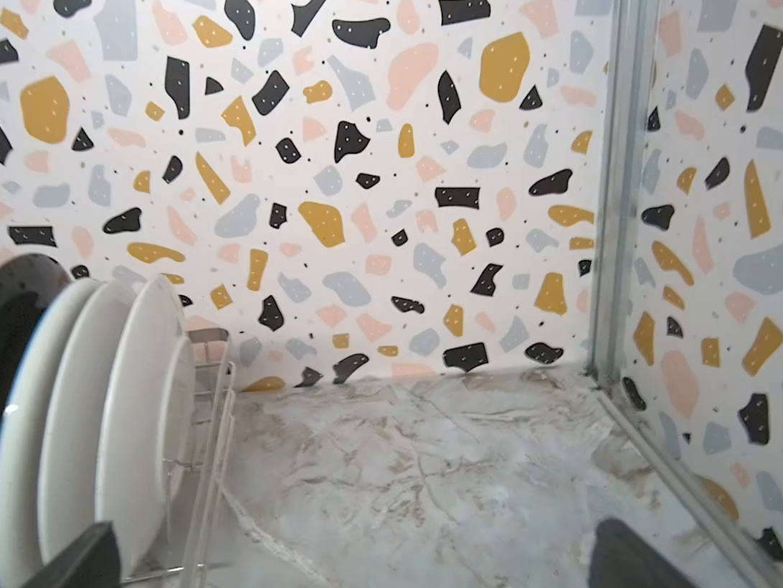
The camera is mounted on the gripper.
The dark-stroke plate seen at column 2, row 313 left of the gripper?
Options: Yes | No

Yes

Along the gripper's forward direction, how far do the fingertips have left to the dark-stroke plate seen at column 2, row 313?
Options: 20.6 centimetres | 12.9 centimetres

20.6 centimetres

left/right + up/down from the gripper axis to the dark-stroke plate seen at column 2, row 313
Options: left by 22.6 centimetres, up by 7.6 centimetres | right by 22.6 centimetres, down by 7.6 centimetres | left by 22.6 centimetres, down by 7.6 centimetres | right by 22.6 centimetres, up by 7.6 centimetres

left by 22.6 centimetres, down by 7.6 centimetres

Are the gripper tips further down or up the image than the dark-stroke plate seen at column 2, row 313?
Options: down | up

down

